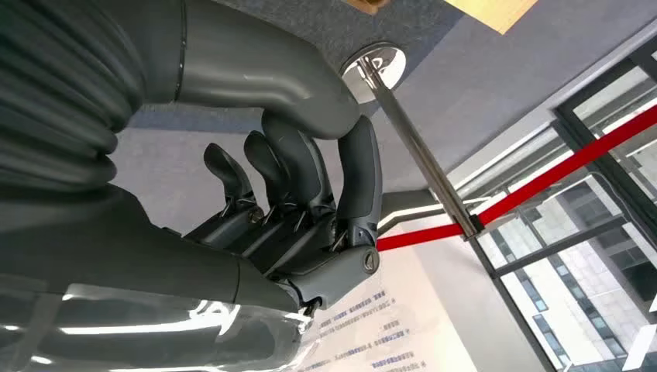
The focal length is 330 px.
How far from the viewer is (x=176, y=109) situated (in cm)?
129.9
